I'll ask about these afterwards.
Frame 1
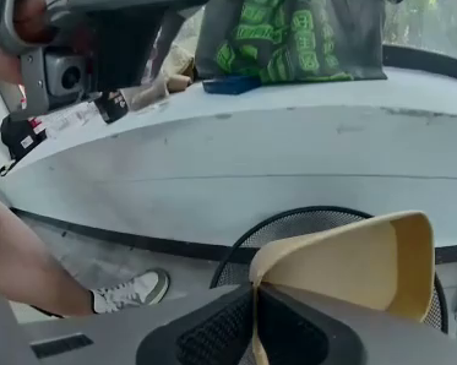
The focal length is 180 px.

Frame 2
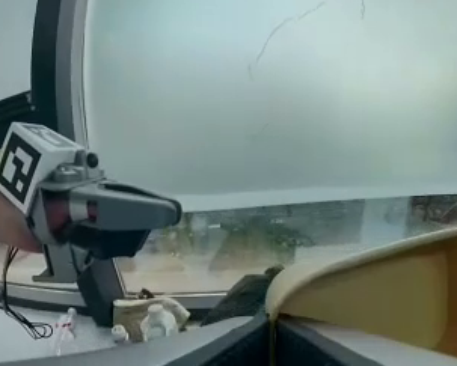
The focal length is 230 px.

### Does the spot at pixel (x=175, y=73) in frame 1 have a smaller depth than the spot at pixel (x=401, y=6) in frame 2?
yep

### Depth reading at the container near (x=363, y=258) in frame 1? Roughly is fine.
0.13m

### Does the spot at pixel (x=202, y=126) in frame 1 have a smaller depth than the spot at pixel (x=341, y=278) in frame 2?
nope

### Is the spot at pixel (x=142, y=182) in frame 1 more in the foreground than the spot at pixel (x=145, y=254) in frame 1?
yep

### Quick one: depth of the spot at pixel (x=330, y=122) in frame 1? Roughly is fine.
0.17m

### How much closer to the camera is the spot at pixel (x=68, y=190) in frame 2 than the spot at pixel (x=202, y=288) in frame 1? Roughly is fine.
0.22m

